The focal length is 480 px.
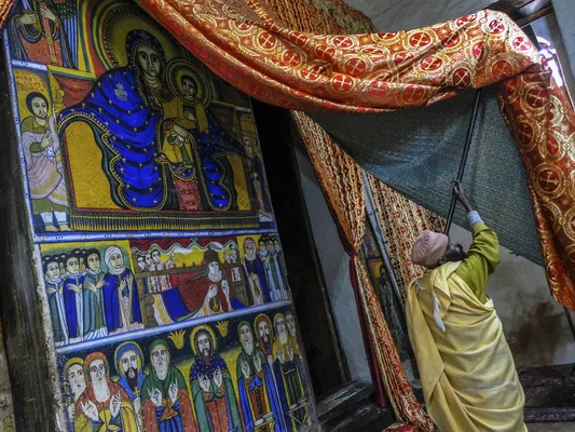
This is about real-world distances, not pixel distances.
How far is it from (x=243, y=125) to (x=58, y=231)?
1.70m

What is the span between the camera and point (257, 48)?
2438 mm

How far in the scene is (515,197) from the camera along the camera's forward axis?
245 cm

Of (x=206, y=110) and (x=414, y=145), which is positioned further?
(x=206, y=110)

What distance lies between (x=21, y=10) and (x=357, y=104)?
6.08ft

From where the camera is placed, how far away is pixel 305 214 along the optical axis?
17.3ft

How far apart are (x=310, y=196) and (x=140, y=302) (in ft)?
9.72

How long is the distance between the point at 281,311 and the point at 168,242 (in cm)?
99

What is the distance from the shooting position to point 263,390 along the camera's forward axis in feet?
9.99

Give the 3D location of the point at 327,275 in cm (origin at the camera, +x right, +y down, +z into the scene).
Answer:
(43, 64, 514)

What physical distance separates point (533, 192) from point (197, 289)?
190cm

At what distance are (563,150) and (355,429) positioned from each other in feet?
7.99

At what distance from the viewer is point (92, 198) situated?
2.54m

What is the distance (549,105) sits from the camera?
226 centimetres

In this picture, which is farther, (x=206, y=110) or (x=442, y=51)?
(x=206, y=110)

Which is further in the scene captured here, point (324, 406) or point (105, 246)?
point (324, 406)

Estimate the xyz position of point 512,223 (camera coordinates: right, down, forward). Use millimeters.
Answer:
(1155, 36, 2483)

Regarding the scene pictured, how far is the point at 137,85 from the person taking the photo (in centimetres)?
296

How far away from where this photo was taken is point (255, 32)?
2.47m

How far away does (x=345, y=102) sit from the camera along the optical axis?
234 centimetres

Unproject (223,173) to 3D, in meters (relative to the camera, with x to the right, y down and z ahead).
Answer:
(-0.45, -0.30, 3.35)
